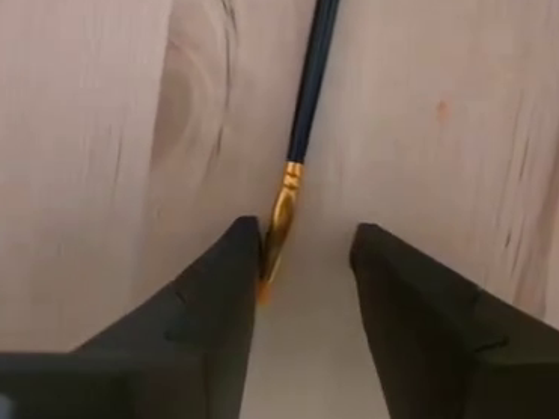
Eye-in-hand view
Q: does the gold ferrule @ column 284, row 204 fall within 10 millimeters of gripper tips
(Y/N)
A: N.
